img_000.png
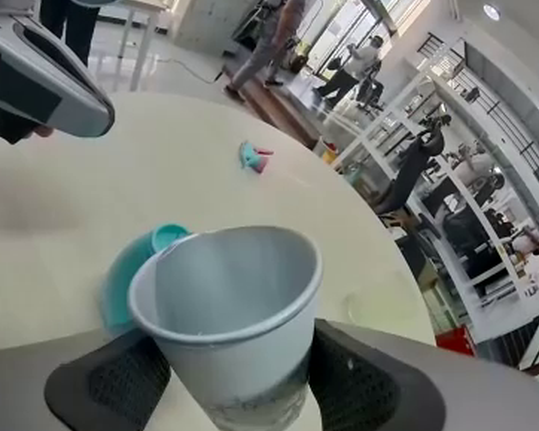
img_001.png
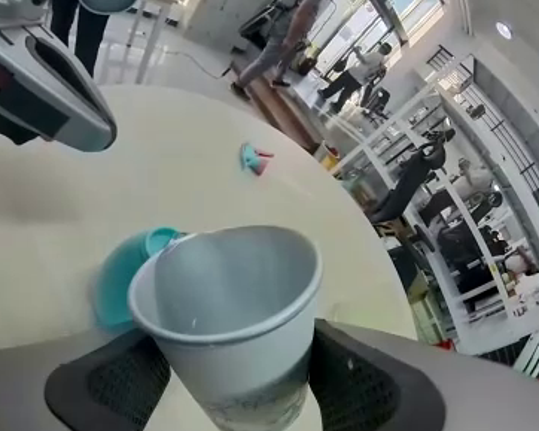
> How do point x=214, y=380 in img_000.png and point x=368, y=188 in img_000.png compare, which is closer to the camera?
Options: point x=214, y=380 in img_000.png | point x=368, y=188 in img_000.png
point x=214, y=380 in img_000.png
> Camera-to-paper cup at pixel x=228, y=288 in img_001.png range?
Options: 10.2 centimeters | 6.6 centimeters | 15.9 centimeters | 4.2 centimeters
10.2 centimeters
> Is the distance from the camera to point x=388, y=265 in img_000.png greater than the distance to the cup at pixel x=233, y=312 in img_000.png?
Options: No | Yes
Yes
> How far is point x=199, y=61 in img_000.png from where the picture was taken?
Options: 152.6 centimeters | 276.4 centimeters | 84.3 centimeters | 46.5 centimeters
276.4 centimeters
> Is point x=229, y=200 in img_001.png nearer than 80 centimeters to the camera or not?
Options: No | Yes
Yes
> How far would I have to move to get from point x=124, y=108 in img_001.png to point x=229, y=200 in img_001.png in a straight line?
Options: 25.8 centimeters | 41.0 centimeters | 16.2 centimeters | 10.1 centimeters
25.8 centimeters
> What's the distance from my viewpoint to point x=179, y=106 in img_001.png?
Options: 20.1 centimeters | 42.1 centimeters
42.1 centimeters
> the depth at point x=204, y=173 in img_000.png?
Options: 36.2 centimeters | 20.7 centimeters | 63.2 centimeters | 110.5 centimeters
36.2 centimeters
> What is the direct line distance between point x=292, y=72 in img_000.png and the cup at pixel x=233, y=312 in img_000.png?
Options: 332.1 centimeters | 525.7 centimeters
525.7 centimeters
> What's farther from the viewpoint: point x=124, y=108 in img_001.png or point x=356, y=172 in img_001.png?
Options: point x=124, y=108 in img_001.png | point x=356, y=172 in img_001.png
point x=356, y=172 in img_001.png
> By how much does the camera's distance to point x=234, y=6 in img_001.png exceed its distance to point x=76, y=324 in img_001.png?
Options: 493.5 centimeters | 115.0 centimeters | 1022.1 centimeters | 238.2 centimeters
238.2 centimeters
